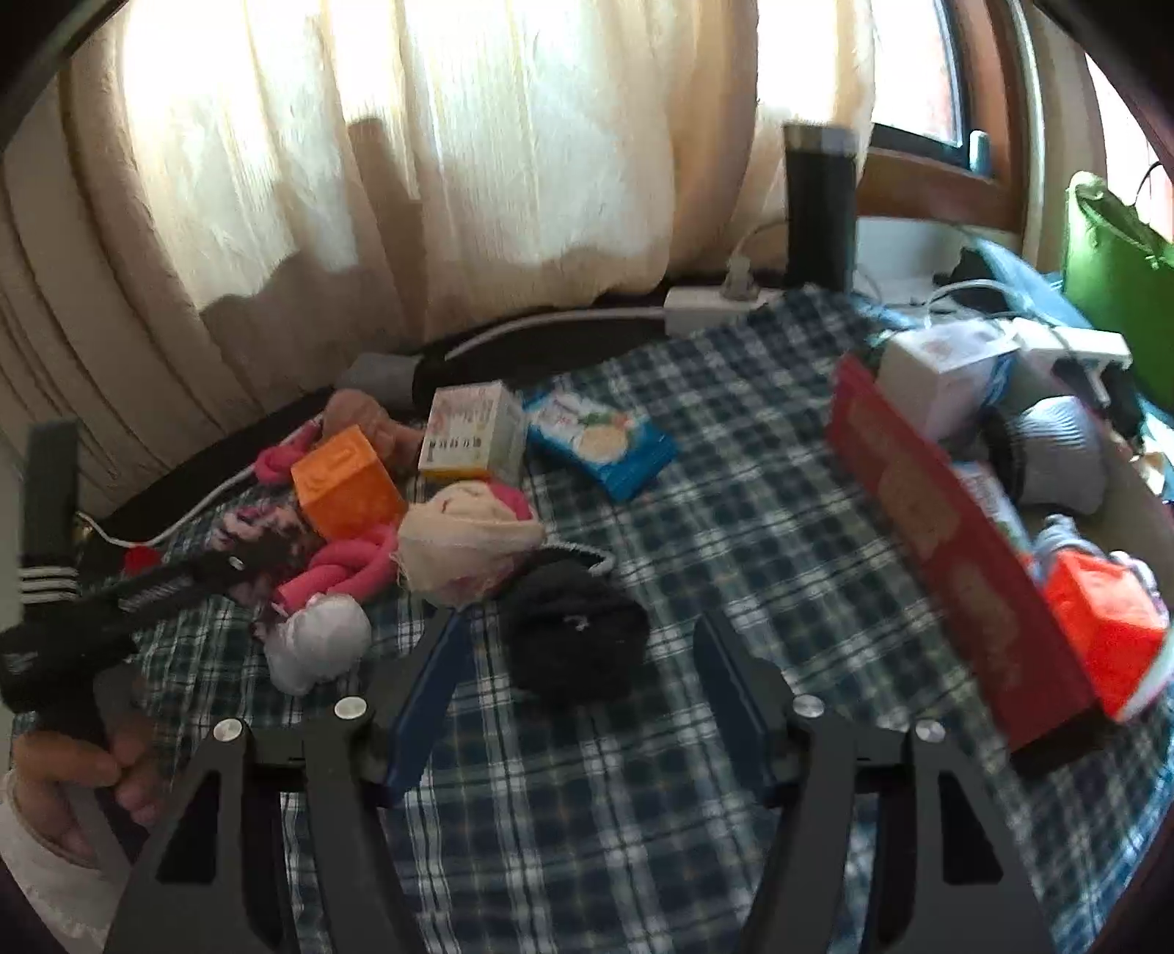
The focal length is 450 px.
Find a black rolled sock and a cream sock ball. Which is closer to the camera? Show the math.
Black rolled sock: at (576, 638), depth ≈ 15.1 cm
Cream sock ball: at (470, 543), depth ≈ 18.6 cm
Depths: 15.1 < 18.6
Answer: black rolled sock
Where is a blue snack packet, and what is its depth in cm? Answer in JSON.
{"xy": [602, 439], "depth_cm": 25.1}
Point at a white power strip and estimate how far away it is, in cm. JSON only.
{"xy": [711, 304], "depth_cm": 34.2}
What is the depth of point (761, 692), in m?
0.078
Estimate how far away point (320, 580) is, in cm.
21.1
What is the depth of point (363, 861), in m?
0.041
